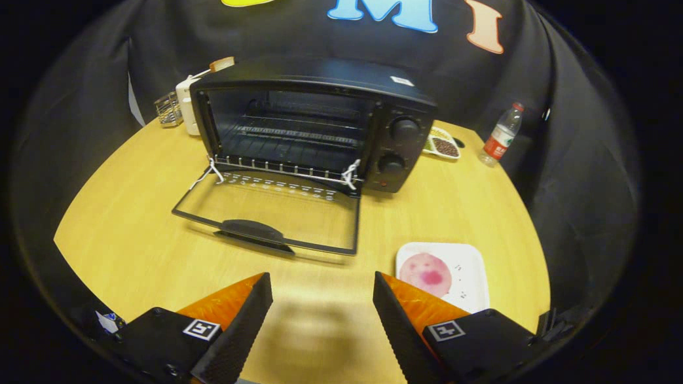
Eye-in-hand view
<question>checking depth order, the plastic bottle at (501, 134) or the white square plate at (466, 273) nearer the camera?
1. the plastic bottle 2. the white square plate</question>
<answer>2</answer>
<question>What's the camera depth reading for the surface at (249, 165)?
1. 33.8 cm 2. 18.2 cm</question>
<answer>1</answer>
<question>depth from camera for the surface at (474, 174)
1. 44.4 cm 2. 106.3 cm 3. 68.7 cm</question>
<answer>1</answer>
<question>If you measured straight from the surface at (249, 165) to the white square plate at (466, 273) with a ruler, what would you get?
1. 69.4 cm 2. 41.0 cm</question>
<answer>2</answer>
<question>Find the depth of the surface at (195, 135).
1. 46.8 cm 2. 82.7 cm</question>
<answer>1</answer>
